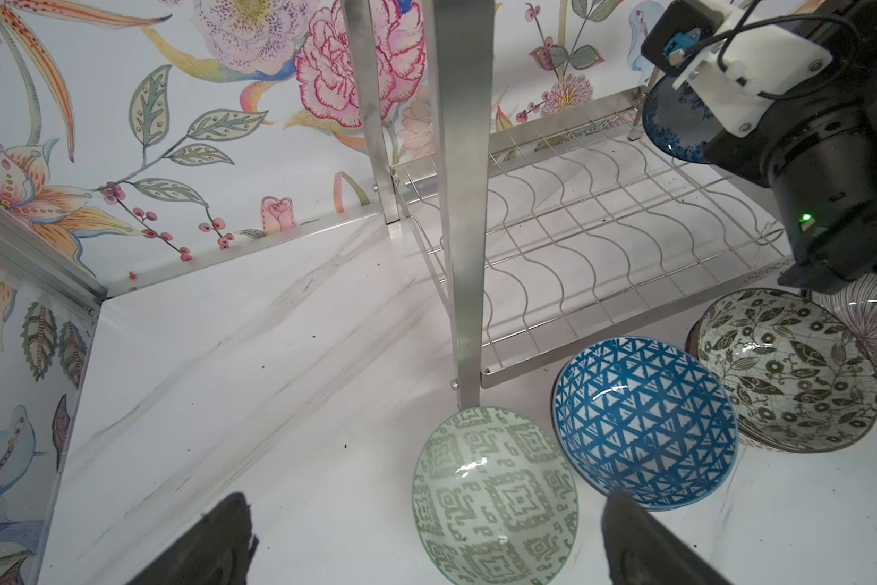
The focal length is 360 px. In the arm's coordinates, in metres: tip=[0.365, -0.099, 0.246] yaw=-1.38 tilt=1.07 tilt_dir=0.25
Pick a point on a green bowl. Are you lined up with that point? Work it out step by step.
Green bowl: pixel (496, 508)
Going straight down, the gripper lands at: (454, 552)
Gap right in the image ~ 0.035 m
Gap up in the image ~ 0.030 m
Image right, in the arm's axes = (cos(yaw), sin(yaw)) = (cos(-1.38), sin(-1.38)) = (0.190, -0.982)
Image up, in the arm's axes = (-sin(yaw), cos(yaw)) = (0.982, 0.190)
Move = gap right * image right + gap up * image up = 0.035 * (0.190, -0.982) + 0.030 * (0.982, 0.190) = (0.036, -0.029) m
New position = tip + move = (0.365, -0.099) + (0.036, -0.029) = (0.401, -0.128) m
Length of the move = sqrt(0.036**2 + (-0.029)**2) = 0.046 m
Lined up (within 0.02 m)? 0.046 >= 0.02, so no
